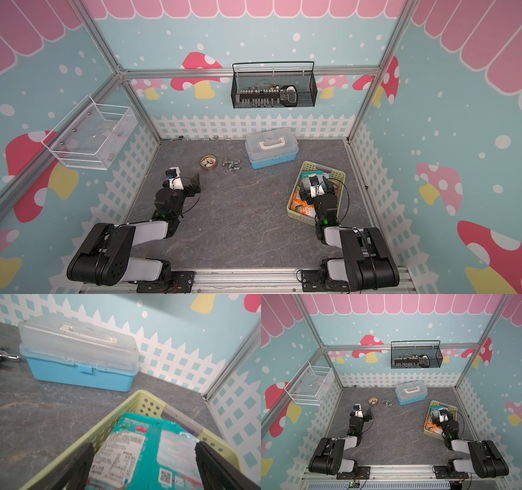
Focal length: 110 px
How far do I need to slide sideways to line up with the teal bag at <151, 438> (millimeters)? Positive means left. -9
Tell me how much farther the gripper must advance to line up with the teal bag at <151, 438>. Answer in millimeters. 41
